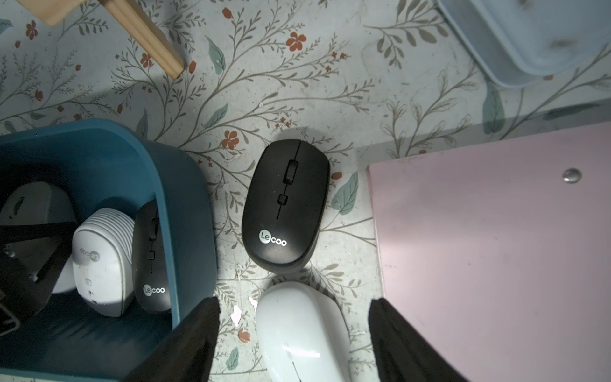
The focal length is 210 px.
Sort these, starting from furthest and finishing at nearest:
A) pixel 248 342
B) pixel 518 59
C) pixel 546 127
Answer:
pixel 248 342 → pixel 546 127 → pixel 518 59

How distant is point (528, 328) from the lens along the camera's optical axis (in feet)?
0.46

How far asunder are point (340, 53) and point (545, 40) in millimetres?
113

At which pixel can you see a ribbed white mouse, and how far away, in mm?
(99,260), 186 mm

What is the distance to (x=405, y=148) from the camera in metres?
0.16

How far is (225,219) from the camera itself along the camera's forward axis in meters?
0.19

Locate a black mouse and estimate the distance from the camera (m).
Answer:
(151,258), 0.175 m

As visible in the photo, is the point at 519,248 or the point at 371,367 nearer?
the point at 519,248

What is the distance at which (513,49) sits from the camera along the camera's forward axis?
0.388 feet

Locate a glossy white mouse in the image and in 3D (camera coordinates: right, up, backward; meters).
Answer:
(302,333), at (0.005, -0.098, -0.154)

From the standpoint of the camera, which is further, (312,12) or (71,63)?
(71,63)

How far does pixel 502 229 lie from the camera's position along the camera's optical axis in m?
0.14

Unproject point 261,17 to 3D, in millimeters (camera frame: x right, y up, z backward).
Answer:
(-28, 128, -173)

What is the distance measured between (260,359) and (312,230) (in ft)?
0.44

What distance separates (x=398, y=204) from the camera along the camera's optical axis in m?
0.14

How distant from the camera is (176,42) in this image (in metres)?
0.19

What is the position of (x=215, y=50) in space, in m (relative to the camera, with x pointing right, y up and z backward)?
(-0.069, 0.109, -0.182)

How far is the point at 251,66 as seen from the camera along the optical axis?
177 mm

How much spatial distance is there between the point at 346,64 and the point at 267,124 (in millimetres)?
75

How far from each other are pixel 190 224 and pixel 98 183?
0.14m
